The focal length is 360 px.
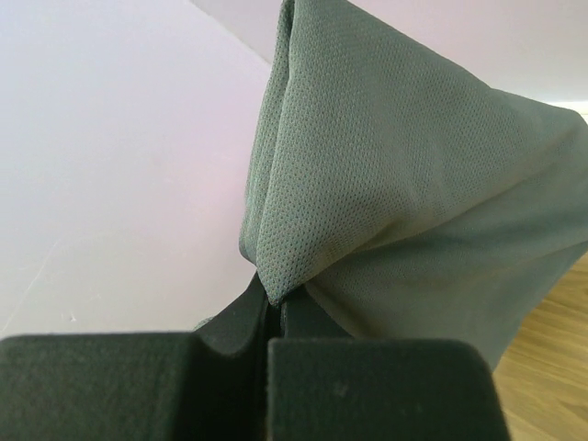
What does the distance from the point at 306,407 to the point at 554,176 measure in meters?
0.183

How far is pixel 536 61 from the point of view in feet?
1.045

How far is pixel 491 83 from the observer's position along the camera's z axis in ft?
1.217

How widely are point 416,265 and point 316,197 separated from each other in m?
0.068

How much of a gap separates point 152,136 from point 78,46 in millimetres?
114

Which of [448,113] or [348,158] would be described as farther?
[448,113]

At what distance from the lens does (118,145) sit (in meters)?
0.413

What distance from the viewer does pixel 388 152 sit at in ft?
0.366

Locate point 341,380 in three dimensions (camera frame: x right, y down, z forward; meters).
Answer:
(0.004, 0.013, 0.031)

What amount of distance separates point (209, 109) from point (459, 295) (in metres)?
0.411

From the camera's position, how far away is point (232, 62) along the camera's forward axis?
48.3 cm

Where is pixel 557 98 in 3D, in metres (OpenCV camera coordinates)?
(0.260, -0.126, 0.354)

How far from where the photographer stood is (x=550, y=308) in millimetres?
313

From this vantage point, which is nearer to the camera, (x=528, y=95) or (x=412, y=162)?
(x=412, y=162)

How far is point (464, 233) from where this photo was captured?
0.152 meters

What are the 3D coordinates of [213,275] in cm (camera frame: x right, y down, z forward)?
(-12.1, 7.3, 52.6)

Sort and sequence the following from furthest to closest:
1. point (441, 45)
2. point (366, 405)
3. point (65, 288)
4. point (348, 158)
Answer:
point (65, 288) > point (441, 45) > point (348, 158) > point (366, 405)

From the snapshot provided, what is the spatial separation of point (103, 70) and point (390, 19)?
1.000 feet

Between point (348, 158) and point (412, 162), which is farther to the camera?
point (412, 162)

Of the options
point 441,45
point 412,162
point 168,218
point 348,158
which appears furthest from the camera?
point 168,218

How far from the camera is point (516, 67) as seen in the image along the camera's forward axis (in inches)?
13.19

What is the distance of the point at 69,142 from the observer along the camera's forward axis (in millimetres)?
382
